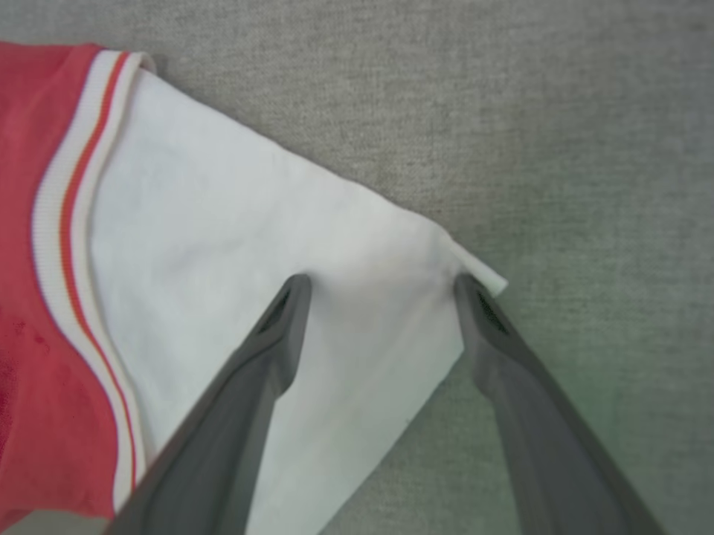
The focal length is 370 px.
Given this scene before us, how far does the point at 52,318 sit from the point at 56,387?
0.098 ft

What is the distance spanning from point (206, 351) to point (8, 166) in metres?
0.088

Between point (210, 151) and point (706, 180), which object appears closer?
point (706, 180)

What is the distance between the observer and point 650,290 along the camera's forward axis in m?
0.086

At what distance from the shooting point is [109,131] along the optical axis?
11.0 centimetres

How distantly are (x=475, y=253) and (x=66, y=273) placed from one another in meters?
0.127

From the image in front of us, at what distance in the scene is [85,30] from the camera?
12.2 cm

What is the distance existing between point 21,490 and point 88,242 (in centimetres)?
10.2

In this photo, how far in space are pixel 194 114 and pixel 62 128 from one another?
43 millimetres

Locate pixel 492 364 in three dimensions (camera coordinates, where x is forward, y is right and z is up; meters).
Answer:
(0.078, 0.030, -0.021)

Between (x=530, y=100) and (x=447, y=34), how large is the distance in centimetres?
2.8

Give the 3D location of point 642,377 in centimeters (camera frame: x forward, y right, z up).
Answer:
(9.0, 7.5, -2.9)

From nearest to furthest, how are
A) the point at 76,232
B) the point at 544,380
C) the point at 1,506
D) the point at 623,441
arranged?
the point at 544,380, the point at 623,441, the point at 76,232, the point at 1,506

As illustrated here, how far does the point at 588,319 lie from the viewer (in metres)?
0.091

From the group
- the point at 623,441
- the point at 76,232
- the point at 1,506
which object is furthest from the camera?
the point at 1,506

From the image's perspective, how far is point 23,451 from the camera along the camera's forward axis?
0.134m

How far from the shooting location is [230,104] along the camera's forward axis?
0.108 meters

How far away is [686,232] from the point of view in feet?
0.271

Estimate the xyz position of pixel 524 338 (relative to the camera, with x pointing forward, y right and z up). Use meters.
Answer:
(0.096, 0.046, -0.019)

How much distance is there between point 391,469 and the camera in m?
0.113

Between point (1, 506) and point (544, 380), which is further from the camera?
point (1, 506)

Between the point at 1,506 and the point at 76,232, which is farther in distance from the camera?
the point at 1,506

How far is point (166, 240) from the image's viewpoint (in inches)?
4.50
